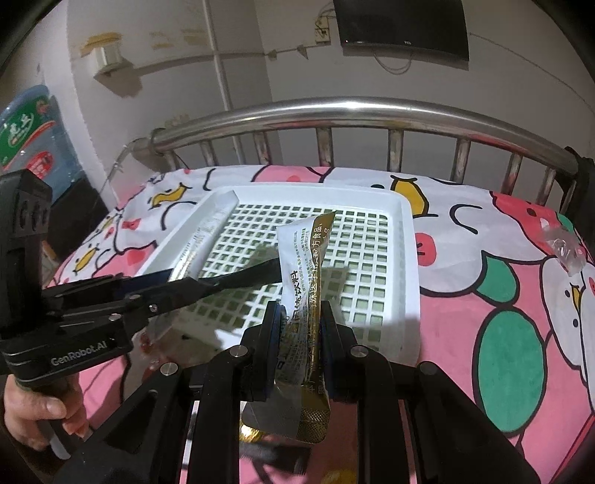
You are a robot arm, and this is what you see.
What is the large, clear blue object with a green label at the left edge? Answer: A large water bottle
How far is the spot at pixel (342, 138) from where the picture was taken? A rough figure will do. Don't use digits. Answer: One thousand three hundred four millimetres
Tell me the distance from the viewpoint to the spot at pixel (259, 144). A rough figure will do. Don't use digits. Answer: Four hundred forty-six millimetres
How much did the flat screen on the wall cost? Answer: I can't tell the screen's price from a photo.
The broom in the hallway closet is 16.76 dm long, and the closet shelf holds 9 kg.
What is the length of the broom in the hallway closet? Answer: The broom in the hallway closet is 16.76 dm long.
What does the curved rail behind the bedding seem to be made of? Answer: Shiny metal
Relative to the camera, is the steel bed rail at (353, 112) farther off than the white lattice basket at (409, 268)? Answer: Yes
